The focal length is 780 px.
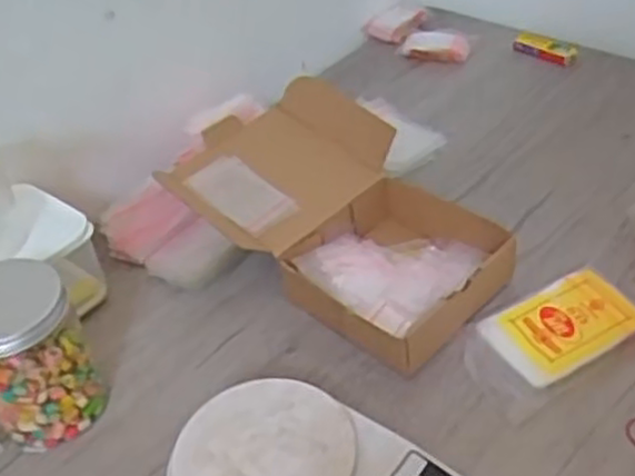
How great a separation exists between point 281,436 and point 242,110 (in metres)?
0.42

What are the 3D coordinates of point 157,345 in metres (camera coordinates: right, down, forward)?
(-0.149, 0.100, 0.738)

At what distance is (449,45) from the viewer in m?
1.07

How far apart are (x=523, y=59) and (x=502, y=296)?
1.538 ft

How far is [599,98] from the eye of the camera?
3.151 feet

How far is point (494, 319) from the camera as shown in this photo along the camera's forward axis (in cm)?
68.6

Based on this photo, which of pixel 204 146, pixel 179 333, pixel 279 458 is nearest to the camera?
pixel 279 458

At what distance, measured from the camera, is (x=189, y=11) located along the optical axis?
2.885 ft

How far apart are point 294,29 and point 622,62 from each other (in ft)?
1.46

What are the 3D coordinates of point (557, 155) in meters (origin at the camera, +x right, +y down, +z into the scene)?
(0.276, -0.095, 0.881)

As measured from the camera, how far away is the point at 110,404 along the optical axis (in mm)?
689

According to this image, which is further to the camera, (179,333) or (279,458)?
(179,333)

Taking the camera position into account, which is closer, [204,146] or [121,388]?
[121,388]

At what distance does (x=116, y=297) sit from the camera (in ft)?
2.60

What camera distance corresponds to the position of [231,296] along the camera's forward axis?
0.75 m

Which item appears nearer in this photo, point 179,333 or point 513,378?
point 513,378

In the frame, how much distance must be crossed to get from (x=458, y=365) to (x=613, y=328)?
0.452ft

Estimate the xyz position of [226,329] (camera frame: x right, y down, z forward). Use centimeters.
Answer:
(-8.4, 8.5, 72.9)

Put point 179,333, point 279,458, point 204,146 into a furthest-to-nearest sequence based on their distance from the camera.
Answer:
point 204,146 → point 179,333 → point 279,458

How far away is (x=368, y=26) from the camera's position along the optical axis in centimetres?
113.6

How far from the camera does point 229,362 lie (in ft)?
2.31

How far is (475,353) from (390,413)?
0.313ft

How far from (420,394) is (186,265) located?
0.27 metres
